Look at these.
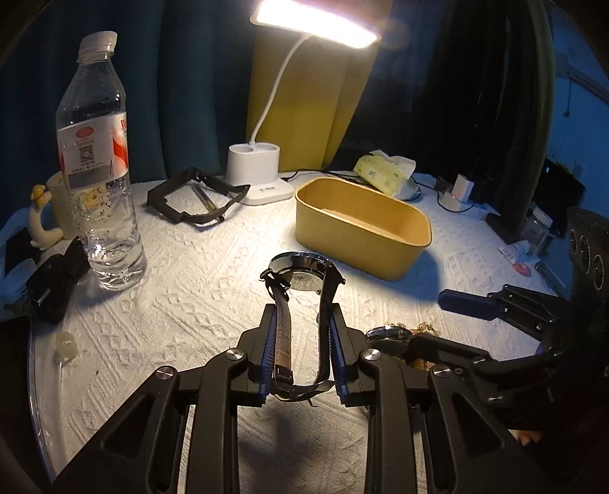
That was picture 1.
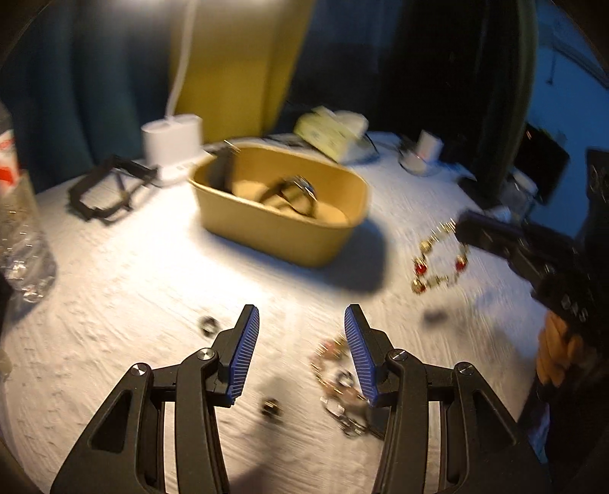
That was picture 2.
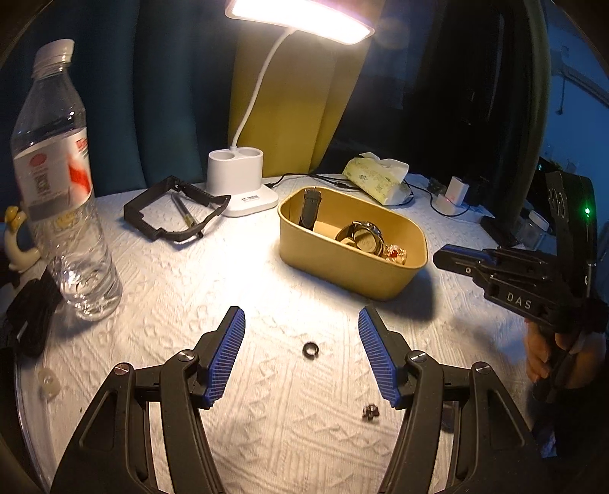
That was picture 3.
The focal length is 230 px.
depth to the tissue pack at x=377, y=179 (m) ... 0.41
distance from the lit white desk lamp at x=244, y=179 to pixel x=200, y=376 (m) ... 0.31
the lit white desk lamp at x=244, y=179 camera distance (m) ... 0.34
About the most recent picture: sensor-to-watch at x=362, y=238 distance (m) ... 0.28
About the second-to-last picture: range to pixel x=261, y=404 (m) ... 0.12
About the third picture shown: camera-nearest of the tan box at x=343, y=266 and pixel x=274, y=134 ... tan box at x=343, y=266
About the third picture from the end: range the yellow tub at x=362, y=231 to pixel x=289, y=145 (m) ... 0.29
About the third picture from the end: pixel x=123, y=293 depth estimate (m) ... 0.17
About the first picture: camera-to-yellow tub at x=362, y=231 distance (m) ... 0.23
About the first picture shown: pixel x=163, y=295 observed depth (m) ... 0.18
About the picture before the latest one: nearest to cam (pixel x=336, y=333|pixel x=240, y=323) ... pixel x=240, y=323
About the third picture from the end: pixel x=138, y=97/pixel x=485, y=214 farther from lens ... pixel x=485, y=214
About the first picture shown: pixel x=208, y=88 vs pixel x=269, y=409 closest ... pixel x=269, y=409
